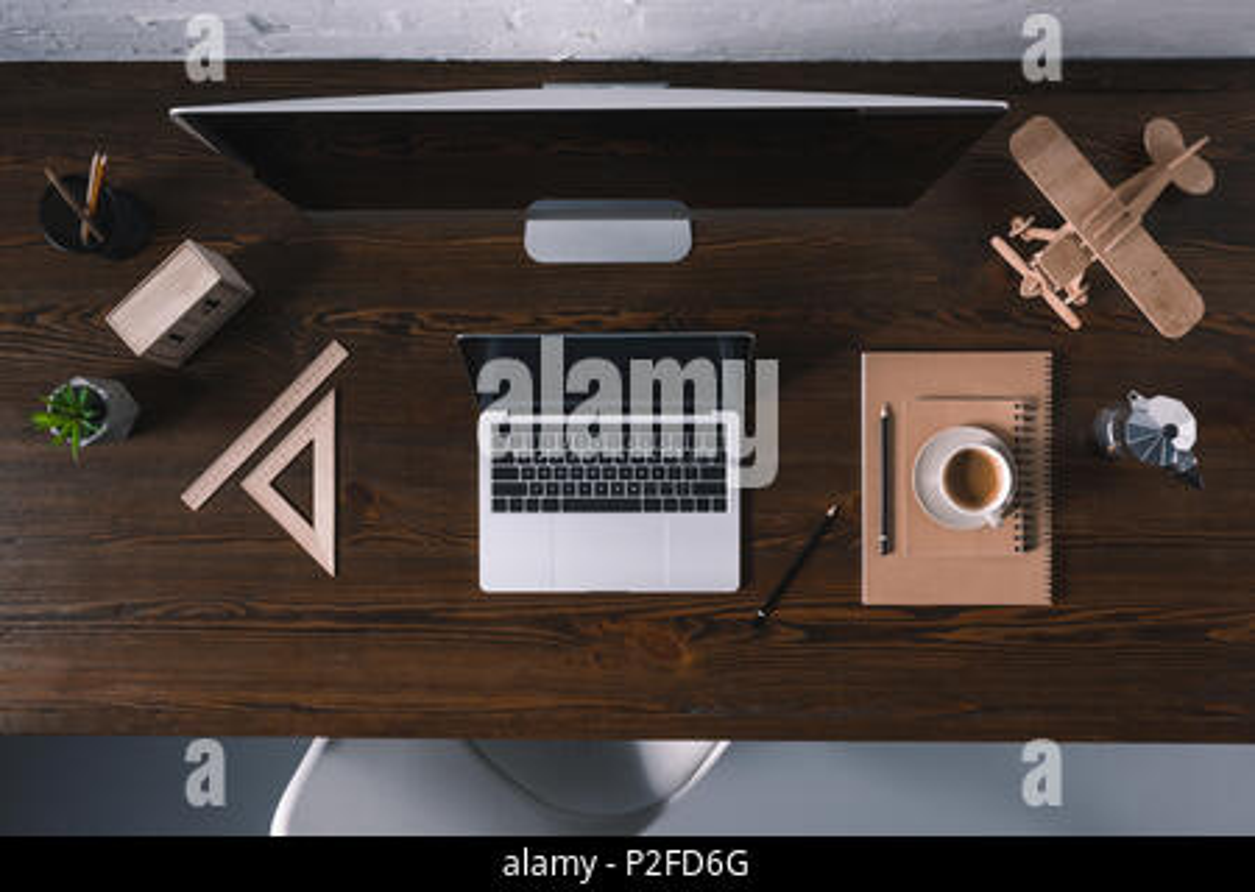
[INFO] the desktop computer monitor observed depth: 79.4 cm
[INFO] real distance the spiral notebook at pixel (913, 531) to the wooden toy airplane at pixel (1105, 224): 38.3 cm
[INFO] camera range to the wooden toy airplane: 95.0 cm
